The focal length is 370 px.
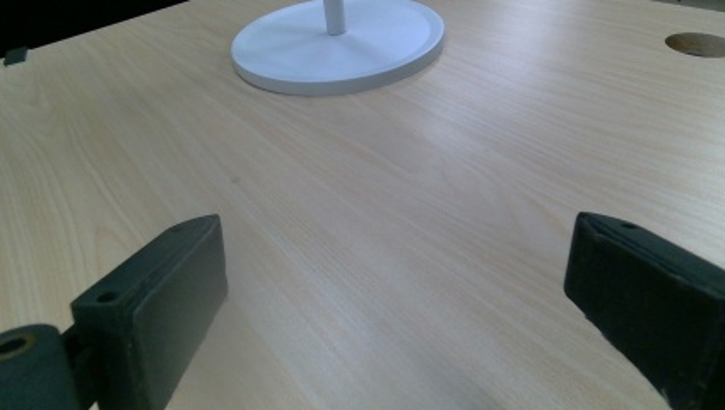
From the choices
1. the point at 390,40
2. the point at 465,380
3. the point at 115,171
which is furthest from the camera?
the point at 390,40

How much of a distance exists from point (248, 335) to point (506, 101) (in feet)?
0.767

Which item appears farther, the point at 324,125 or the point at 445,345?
the point at 324,125

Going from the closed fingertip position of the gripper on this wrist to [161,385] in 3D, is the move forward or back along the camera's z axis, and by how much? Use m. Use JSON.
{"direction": "back", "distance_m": 0.049}

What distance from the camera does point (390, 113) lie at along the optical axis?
274 mm

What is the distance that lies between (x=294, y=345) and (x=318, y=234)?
0.061 metres

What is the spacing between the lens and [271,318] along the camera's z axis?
16.7 centimetres

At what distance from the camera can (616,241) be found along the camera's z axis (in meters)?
0.075

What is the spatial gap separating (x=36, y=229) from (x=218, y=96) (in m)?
0.160

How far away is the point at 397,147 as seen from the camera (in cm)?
24.6

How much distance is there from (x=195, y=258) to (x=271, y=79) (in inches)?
10.31

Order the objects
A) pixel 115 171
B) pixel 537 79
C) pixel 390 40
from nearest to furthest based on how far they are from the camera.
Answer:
pixel 115 171 < pixel 537 79 < pixel 390 40

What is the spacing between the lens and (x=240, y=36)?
376mm

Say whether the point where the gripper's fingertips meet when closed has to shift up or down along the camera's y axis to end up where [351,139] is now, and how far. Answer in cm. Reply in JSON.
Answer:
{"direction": "up", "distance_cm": 5.2}

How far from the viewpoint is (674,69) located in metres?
0.285

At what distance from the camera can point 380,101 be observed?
0.945 feet

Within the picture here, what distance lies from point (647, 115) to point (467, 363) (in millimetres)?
219

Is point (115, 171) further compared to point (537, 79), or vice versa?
point (537, 79)

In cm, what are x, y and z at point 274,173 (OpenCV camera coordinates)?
(-5.6, -2.0, 23.7)

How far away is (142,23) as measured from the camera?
466 mm

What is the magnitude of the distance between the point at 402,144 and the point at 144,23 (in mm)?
418

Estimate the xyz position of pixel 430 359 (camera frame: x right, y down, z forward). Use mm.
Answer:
(27, 62, 149)

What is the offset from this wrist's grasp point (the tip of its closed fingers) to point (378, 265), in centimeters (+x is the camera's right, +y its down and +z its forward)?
(-0.1, 2.3, 7.0)

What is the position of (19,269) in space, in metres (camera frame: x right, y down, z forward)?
(-0.185, 0.035, 0.199)

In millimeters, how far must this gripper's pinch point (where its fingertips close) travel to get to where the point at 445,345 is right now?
70

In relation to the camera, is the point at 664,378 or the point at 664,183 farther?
the point at 664,183

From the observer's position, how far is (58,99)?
0.337 m
